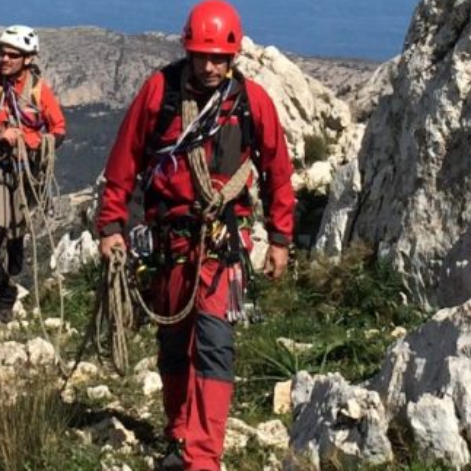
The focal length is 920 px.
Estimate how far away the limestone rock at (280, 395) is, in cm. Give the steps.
Opposite edges: (282, 380), (281, 415)
Actual size ≈ 28.9 cm
Apparent size = √((282 - 281)² + (415 - 380)²) = 35 px
Depth = focal length × actual size / apparent size = 920 × 28.9 / 35 = 759.7 cm
